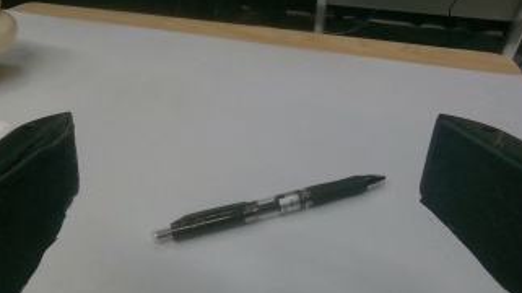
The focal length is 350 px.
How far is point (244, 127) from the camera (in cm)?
28.9
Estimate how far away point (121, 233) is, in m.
0.211
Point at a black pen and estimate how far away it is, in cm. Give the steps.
Position in the image: (269, 207)
Edge pixels: (154, 235), (384, 177)
Span in the image = √((384 - 154)² + (235 - 177)²) = 237 px
Actual span ≈ 14.7 cm
Depth = focal length · actual span / span in the image = 350 · 14.7 / 237 = 21.7 cm
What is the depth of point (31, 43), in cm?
47.2
